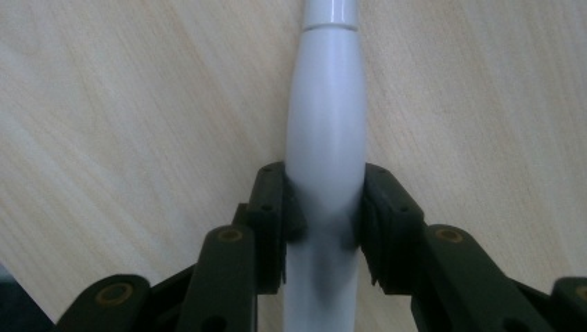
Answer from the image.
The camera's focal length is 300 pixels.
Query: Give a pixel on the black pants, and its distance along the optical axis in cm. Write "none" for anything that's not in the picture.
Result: none
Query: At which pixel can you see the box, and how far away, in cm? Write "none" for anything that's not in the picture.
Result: none
Query: Give a pixel on a white handle, and its distance along the optical axis in cm. Write "none" for anything that's not in the picture.
Result: 326,139, 8.2 cm
